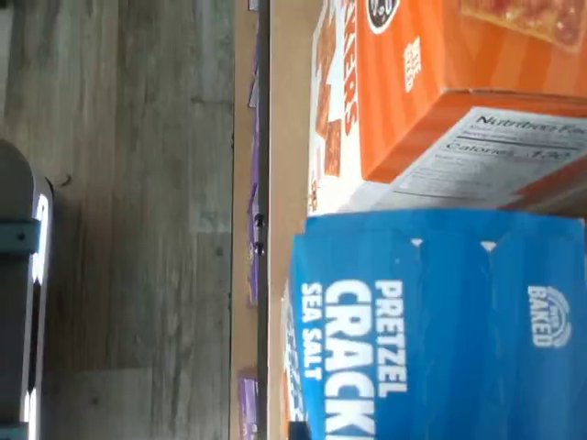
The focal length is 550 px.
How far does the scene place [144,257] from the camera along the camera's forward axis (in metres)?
1.030

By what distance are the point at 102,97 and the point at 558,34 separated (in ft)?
3.463

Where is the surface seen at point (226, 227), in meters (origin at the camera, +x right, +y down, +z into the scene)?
(-0.145, -0.004, 1.065)

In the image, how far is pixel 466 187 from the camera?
0.215 meters

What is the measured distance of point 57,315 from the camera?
98.5cm

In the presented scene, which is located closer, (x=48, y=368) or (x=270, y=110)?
(x=270, y=110)

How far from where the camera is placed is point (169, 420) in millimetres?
978

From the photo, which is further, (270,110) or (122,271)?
(122,271)

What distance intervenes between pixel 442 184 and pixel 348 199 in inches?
1.81

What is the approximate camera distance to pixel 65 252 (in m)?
1.008

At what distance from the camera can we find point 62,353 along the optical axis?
975 millimetres

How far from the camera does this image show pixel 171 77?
1108mm

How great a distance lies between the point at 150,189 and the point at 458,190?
2.988 feet

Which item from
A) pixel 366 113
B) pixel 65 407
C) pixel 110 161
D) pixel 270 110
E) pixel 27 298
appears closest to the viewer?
pixel 366 113

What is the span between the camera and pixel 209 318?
1.025 m

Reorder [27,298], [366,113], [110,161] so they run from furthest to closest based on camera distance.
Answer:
[110,161], [27,298], [366,113]

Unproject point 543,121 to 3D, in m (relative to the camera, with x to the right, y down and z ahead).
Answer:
(0.067, -0.030, 0.154)

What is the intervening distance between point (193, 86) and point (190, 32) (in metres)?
0.118

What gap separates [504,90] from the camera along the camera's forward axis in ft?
0.461

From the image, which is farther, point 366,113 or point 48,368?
point 48,368

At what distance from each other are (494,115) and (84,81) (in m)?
1.070

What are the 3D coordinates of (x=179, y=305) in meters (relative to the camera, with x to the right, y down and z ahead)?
(-0.225, 0.140, 1.022)
